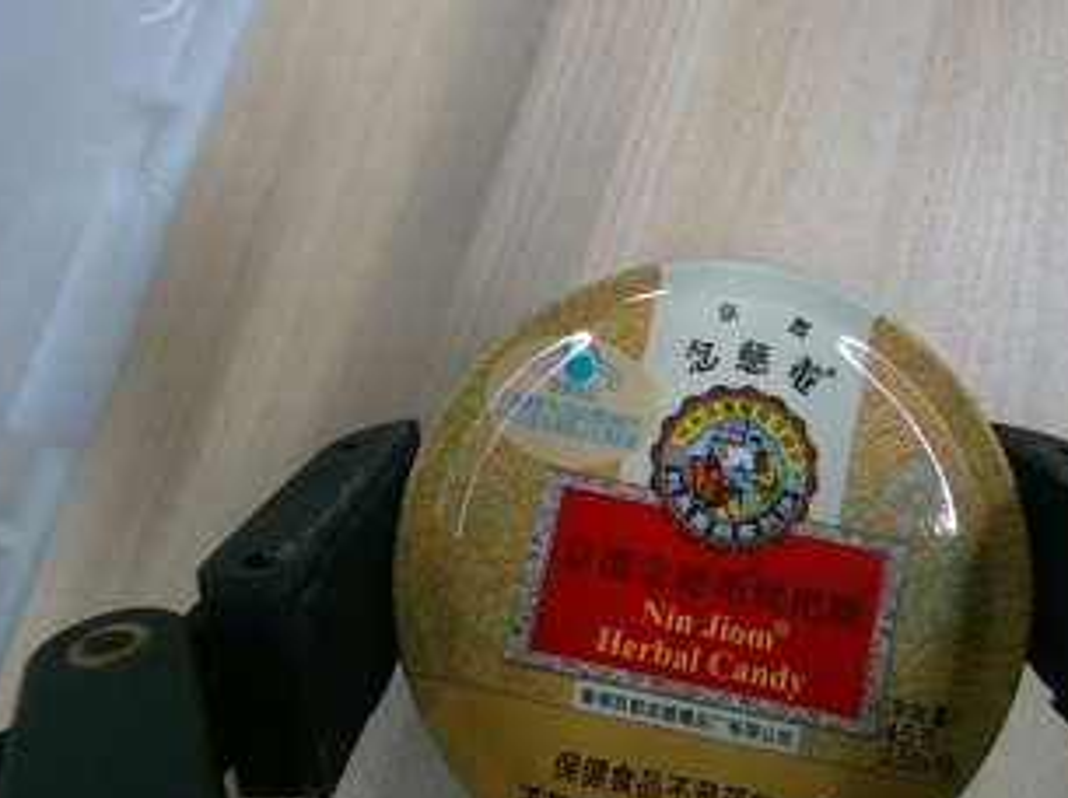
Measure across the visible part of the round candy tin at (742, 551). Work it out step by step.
Real size ≈ 6.1 cm
Opposite edges: (400, 551), (1024, 551)
Apparent size = 1024 − 400 = 624 px
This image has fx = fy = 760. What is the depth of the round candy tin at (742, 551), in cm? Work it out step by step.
Distance = focal length × real size ÷ apparent size = 760 × 6.1 ÷ 624 = 7.4 cm
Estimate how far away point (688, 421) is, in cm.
7.4
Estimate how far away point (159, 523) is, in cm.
10.7
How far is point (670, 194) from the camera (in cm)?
11.4
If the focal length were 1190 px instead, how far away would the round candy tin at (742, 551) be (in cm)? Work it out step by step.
Distance = focal length × real size ÷ apparent size = 1190 × 6.1 ÷ 624 = 11.6 cm
